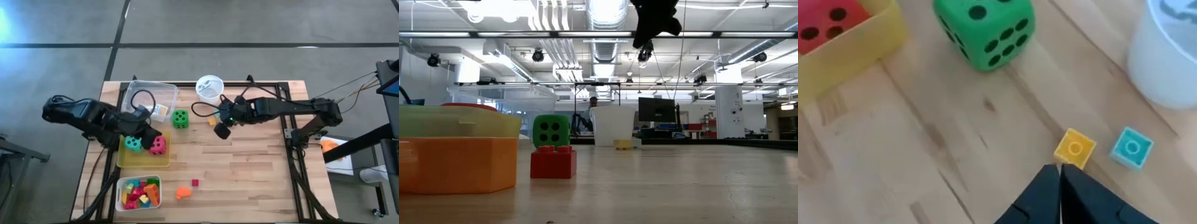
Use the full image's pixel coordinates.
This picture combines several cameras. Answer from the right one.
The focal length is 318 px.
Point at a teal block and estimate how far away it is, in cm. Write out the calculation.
Position in the image: (1129, 148)
Endpoints: (1122, 164), (1141, 133)
Size in pixels = sqrt((1141 - 1122)^2 + (164 - 133)^2) = 36 px
Real size ≈ 3.7 cm
Distance = focal length * real size / size in pixels = 318 * 3.7 / 36 = 32.7 cm
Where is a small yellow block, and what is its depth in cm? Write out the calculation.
Position in the image: (1075, 148)
Endpoints: (1060, 141), (1089, 157)
Size in pixels = sqrt((1089 - 1060)^2 + (157 - 141)^2) = 33 px
Real size ≈ 3.3 cm
Distance = focal length * real size / size in pixels = 318 * 3.3 / 33 = 31.8 cm
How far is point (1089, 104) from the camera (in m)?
0.35
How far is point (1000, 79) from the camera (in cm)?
36.2
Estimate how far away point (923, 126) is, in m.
0.34
